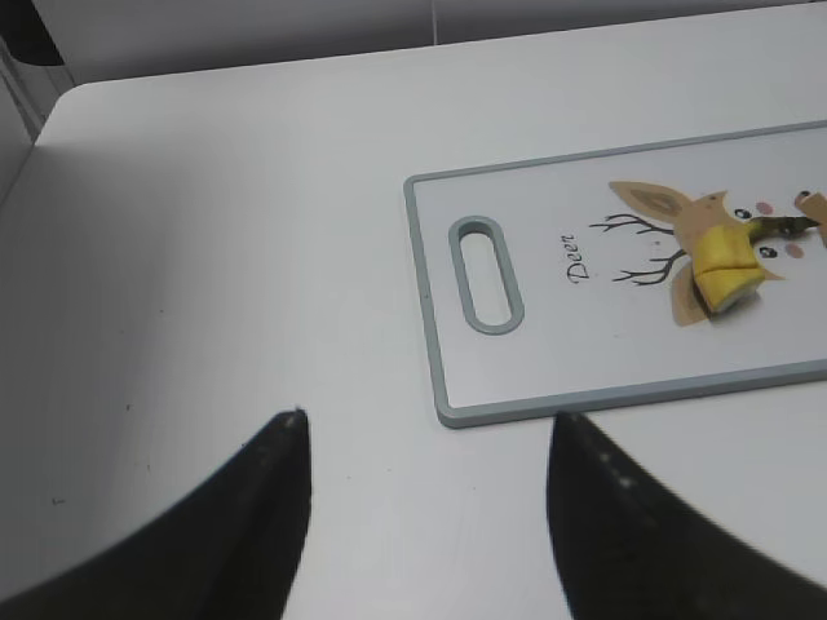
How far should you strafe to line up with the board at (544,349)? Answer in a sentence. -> Seen from the wrist camera, the board is offset from the fingertips by 8 cm right.
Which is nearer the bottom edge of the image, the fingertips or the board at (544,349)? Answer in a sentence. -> The fingertips are nearer the bottom of the image than the board at (544,349).
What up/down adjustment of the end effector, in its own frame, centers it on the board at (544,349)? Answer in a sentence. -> In the end effector's frame, the vertical correction needed to align with the board at (544,349) is 11 cm down.
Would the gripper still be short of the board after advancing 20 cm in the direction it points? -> yes
